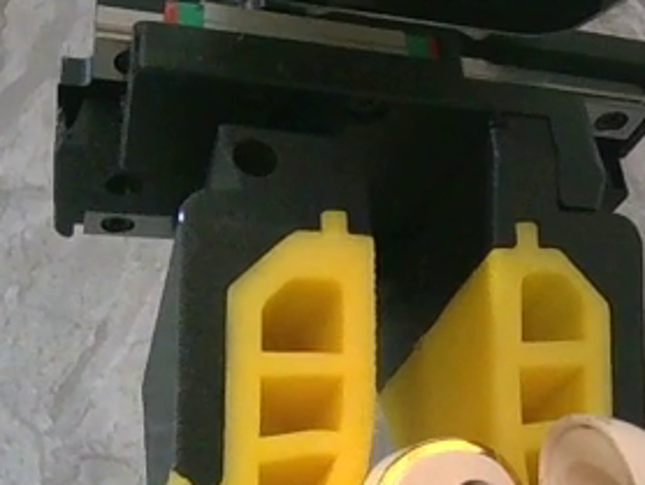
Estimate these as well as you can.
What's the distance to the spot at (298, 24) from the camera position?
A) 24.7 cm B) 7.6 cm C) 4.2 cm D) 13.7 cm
D

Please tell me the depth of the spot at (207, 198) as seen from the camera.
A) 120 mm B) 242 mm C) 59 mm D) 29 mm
A

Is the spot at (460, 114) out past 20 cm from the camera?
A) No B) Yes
A

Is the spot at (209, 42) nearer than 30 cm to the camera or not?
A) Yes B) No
A

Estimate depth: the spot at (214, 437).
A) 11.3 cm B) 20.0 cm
A

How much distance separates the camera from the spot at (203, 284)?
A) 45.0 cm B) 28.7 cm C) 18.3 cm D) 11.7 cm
D

